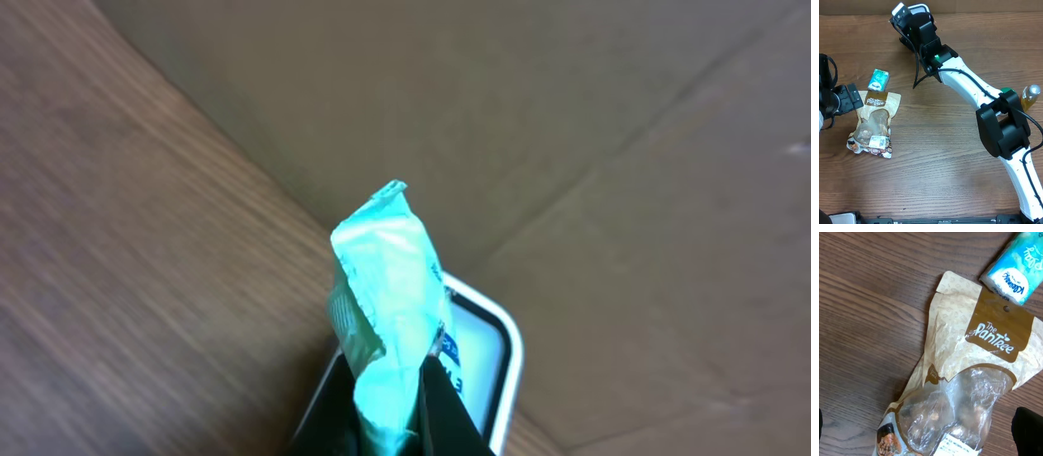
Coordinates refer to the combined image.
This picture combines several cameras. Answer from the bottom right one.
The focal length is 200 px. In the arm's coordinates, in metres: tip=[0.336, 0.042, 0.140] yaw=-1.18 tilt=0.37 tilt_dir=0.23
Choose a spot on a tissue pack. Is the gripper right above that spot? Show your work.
Tissue pack: pixel (1024, 263)
Where the gripper would land: (906, 362)
Offset right in the image ~ 0.120 m
Offset up in the image ~ 0.108 m
Image right, in the arm's axes = (cos(yaw), sin(yaw)) = (cos(-1.18), sin(-1.18)) = (0.381, -0.925)
Image up, in the arm's axes = (-sin(yaw), cos(yaw)) = (0.925, 0.381)
Move = offset right * image right + offset up * image up = 0.120 * (0.381, -0.925) + 0.108 * (0.925, 0.381) = (0.146, -0.070) m
New position = tip + move = (0.336, 0.042) + (0.146, -0.070) = (0.482, -0.028) m
Length of the move = sqrt(0.146**2 + (-0.070)**2) = 0.162 m
Lined up (within 0.02 m)? 0.162 >= 0.02, so no
